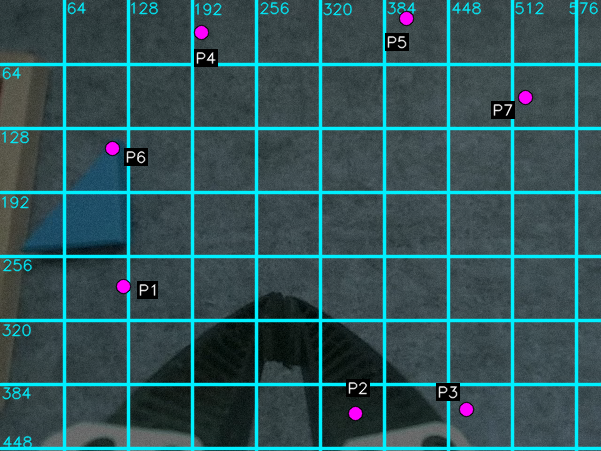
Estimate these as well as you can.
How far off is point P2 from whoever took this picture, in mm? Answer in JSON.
{"value_mm": 79}
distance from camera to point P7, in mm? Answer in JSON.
{"value_mm": 150}
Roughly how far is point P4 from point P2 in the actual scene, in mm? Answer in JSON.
{"value_mm": 135}
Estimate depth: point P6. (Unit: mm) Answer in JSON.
{"value_mm": 140}
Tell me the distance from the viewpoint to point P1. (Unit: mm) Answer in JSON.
{"value_mm": 144}
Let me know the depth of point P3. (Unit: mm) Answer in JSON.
{"value_mm": 140}
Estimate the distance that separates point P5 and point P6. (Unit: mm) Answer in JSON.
{"value_mm": 111}
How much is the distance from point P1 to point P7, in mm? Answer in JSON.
{"value_mm": 154}
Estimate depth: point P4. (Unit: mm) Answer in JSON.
{"value_mm": 152}
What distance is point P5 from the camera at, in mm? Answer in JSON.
{"value_mm": 152}
